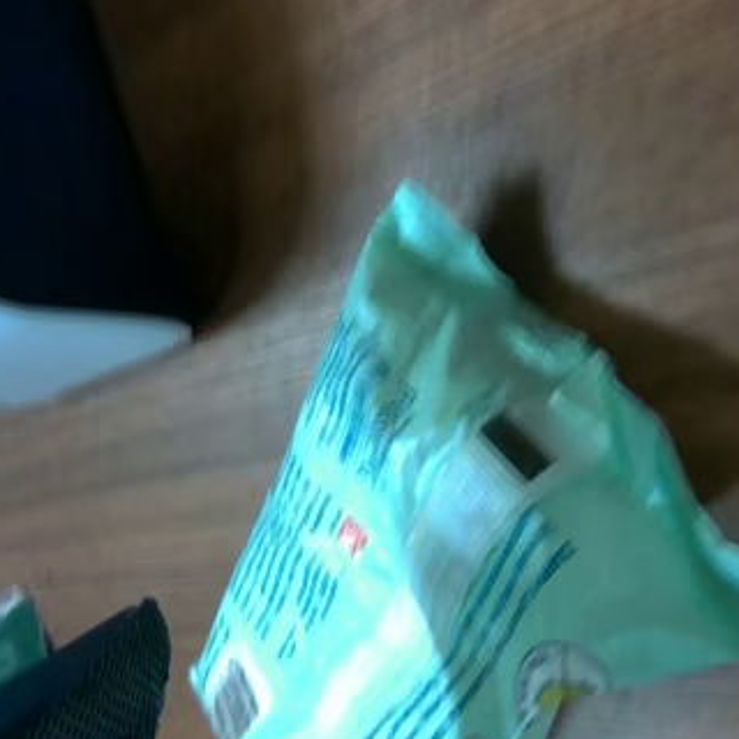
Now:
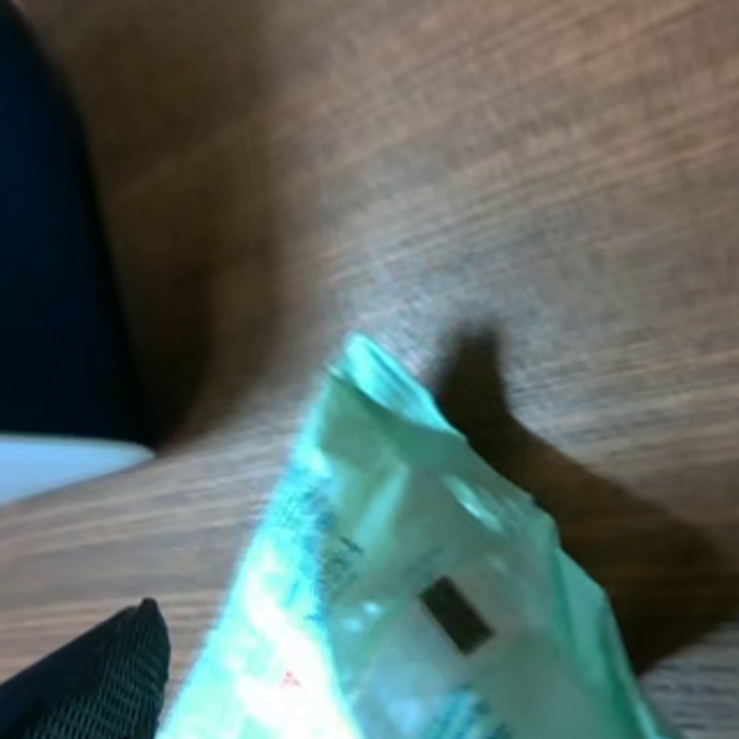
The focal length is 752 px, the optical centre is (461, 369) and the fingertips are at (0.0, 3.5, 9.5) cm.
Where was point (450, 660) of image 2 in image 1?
[513, 487]
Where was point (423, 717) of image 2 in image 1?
[487, 542]
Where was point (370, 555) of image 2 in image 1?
[425, 398]
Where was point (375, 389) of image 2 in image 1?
[423, 236]
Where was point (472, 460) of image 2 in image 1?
[522, 305]
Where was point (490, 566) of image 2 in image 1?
[547, 403]
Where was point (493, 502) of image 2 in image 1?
[545, 343]
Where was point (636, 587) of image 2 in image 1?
[690, 422]
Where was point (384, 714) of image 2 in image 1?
[446, 545]
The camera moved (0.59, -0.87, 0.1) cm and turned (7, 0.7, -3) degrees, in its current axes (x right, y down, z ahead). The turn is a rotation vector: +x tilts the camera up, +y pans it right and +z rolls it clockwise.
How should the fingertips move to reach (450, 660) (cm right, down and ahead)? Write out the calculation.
Same point in image 1: (513, 487)
Lens distortion: small
With the camera's turn undone = (513, 487) rotated by (-7, -0.7, 3) degrees = (496, 586)
Shift in y = 586 - 660 = -74 px
Pixels from centre = 586 - 369 = 217 px
Depth = (focal length * move down - pixels from centre * move ahead) / shift = (752 * (-0.87) - 217 * 0.1) / (-74) = (-654.24 - 21.7) / (-74) = -675.94 / (-74) = 9.1 cm
Right of the camera = (x - centre x) * depth / focal length = (450 - 461) * 9.1 / 752 = -0.1 cm
Down from the camera = (y - centre y) * depth / focal length = (660 - 369) * 9.1 / 752 = 3.5 cm
Offset = (right, down, depth) - fingertips = (-0.1, 3.5, 9.1) - (0.0, 3.5, 9.5) = (-0.1, 0.0, -0.4) cm
Between the fingers? yes
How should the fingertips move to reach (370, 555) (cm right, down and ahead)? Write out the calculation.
Same point in image 1: (425, 398)
Lens distortion: small
With the camera's turn undone = (425, 398) rotated by (-7, -0.7, 3) degrees = (411, 489)
Shift in y = 489 - 555 = -66 px
Pixels from centre = 489 - 369 = 120 px
Depth = (focal length * move down - pixels from centre * move ahead) / shift = (752 * (-0.87) - 120 * 0.1) / (-66) = (-654.24 - 12) / (-66) = -666.24 / (-66) = 10.1 cm
Right of the camera = (x - centre x) * depth / focal length = (370 - 461) * 10.1 / 752 = -1.2 cm
Down from the camera = (y - centre y) * depth / focal length = (555 - 369) * 10.1 / 752 = 2.5 cm
Offset = (right, down, depth) - fingertips = (-1.2, 2.5, 10.1) - (0.0, 3.5, 9.5) = (-1.2, -1.0, 0.6) cm
Between the fingers? maybe
